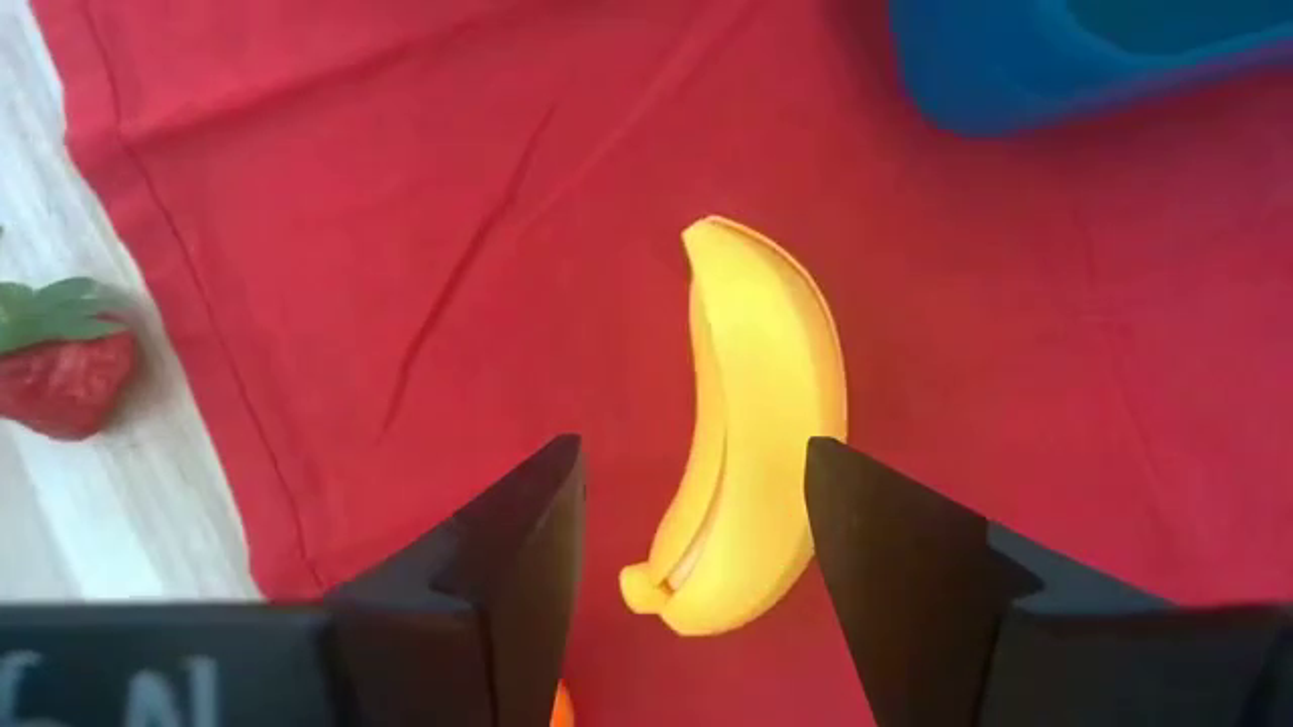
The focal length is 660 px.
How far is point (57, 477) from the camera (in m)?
0.176
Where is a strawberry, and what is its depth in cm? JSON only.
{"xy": [61, 360], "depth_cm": 14.7}
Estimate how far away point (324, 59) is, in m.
0.167
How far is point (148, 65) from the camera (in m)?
0.168
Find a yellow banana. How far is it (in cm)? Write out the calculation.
Position in the image: (746, 427)
Edge pixels: (709, 634), (779, 247)
Span in the image = √((779 - 709)² + (634 - 247)²) = 393 px
True span ≈ 8.7 cm
Depth = focal length × true span / span in the image = 660 × 8.7 / 393 = 14.6 cm
